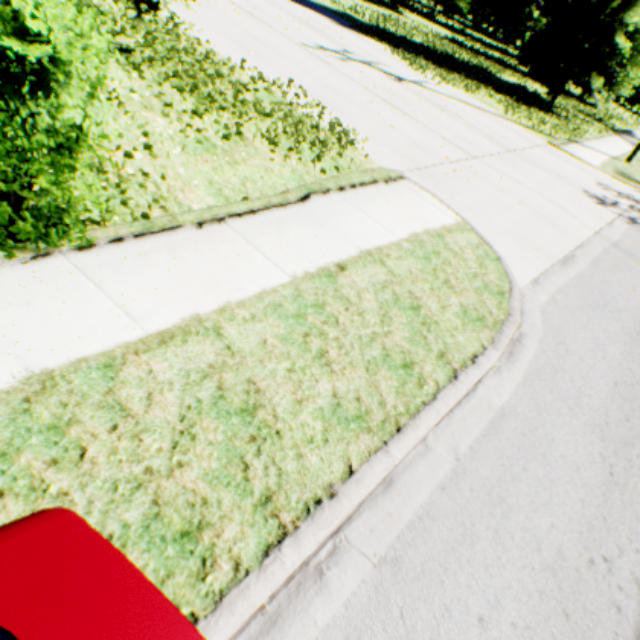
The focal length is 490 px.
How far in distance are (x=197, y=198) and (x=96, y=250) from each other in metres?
1.78

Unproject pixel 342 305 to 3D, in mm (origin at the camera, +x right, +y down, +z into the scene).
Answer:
(246, -126, 5191)

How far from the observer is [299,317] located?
15.7ft

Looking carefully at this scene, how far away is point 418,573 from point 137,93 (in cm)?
761

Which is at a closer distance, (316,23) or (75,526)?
(75,526)

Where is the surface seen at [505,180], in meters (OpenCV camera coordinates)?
(4.18, -3.06, 11.14)

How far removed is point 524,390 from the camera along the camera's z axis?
5.32m

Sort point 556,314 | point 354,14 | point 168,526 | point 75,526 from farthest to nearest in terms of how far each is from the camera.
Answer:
point 354,14 → point 556,314 → point 168,526 → point 75,526

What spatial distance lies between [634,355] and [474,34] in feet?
116

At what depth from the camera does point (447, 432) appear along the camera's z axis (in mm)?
4407

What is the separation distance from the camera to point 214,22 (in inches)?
492

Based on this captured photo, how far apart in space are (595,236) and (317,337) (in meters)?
8.49

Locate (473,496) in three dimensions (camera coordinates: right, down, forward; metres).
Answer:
(1.30, 1.49, 3.91)

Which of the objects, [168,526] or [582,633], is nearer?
[168,526]

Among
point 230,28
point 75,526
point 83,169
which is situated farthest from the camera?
point 230,28

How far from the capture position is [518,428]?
477 cm

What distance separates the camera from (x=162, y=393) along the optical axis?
141 inches

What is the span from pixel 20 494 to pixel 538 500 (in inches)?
155

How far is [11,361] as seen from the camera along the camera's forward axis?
134 inches

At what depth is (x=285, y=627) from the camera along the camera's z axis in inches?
106

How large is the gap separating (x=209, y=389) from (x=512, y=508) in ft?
8.92

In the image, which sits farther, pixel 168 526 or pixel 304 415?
pixel 304 415

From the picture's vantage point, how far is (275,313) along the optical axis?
472cm
